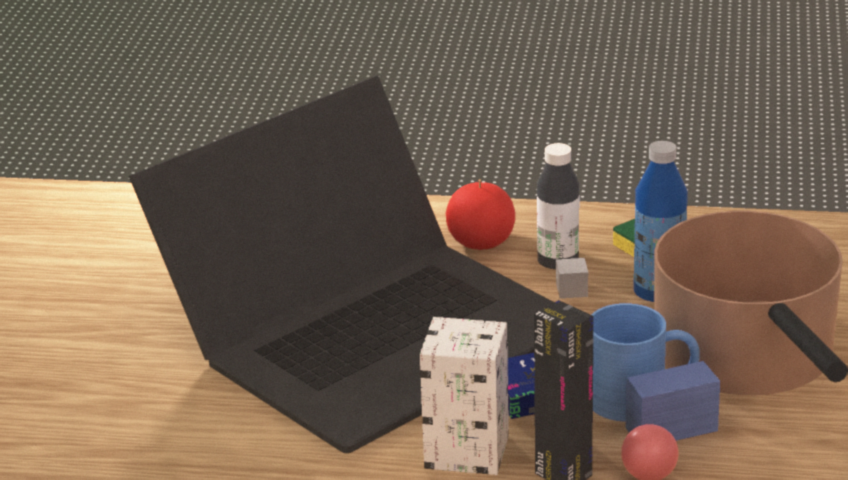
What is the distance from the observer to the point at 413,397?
2.25 metres

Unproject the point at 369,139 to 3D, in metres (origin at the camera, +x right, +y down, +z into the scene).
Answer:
(-0.064, -0.118, 2.491)

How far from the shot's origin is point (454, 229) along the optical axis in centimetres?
251.1

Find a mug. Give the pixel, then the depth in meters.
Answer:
[628,352], 2.176 meters

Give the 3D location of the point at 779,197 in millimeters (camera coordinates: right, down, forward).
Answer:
(674, -81, 4030)

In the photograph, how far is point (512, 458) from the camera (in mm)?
2168

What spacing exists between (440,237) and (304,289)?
20.3cm

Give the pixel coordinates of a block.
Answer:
(675, 400)

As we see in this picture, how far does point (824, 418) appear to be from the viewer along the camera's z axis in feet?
7.26

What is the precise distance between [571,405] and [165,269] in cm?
65.3

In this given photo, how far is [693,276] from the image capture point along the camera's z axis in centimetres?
238.9

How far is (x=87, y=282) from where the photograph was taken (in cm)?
250.2

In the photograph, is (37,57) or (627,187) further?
(37,57)

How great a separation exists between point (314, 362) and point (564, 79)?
228.7 cm

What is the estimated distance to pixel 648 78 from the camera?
4.50 m

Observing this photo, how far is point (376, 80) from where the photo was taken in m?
2.51

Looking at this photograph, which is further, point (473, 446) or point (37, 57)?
point (37, 57)

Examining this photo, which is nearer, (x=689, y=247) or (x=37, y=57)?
(x=689, y=247)

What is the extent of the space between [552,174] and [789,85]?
211.6 cm
